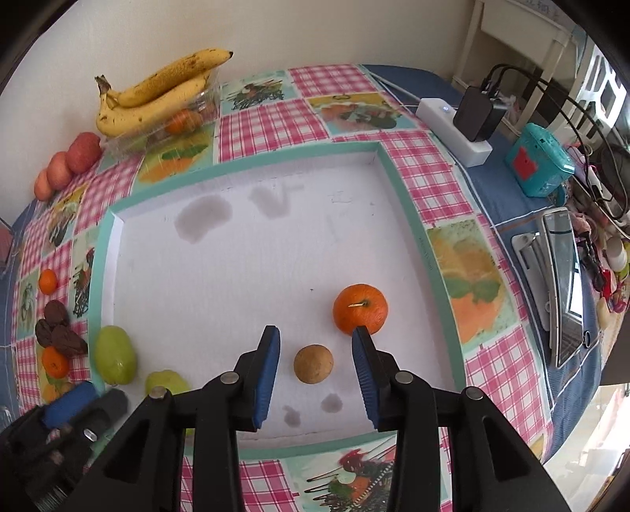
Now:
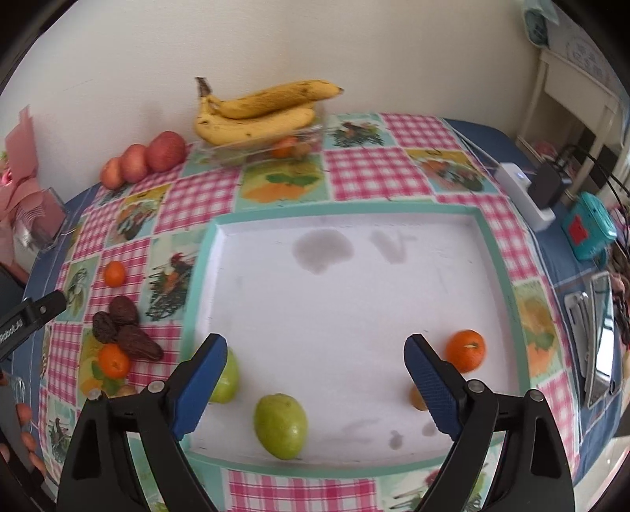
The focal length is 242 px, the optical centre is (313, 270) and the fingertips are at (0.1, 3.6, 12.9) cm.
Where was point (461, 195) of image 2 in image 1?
[365, 133]
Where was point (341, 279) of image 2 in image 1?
[218, 244]
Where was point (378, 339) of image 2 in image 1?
[256, 304]
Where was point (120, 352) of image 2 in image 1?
[56, 353]
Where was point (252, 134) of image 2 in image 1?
[144, 117]
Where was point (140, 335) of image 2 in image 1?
[68, 333]
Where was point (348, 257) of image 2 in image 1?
[226, 220]
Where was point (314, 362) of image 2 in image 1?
[194, 335]
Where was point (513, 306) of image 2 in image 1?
[427, 250]
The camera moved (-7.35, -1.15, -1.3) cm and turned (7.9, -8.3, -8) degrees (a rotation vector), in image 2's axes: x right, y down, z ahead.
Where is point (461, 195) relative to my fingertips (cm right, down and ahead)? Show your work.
Match in image 1: (365, 133)
Lens distortion: too large to triangulate
Depth: about 24.7 cm
Right of the camera: about 18.2 cm
Down from the camera: about -9.3 cm
From the fingertips = (right, down, depth) - fingertips = (18.2, -9.3, 24.7) - (0.1, 3.6, 12.9) = (18.1, -12.9, 11.8) cm
Between the fingers? no
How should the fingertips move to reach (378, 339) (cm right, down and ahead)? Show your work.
Match in image 1: (256, 304)
Lens distortion: small
Without the rotation = (256, 304) rotated by (-7.9, 8.3, 8) degrees = (284, 332)
Disparity in x = 284 - 378 = -94 px
Pixels from centre = 284 - 313 = -29 px
Depth = (focal length * move right - pixels from centre * move ahead) / disparity = (242 * (-7.35) - (-29) * (-1.3)) / (-94) = (-1778.7 - 37.7) / (-94) = -1816.4 / (-94) = 19.3 cm
Right of the camera: about 5.5 cm
Down from the camera: about 5.8 cm
From the fingertips = (right, down, depth) - fingertips = (5.5, 5.8, 19.3) - (0.1, 3.6, 12.9) = (5.4, 2.2, 6.4) cm
Between the fingers? no
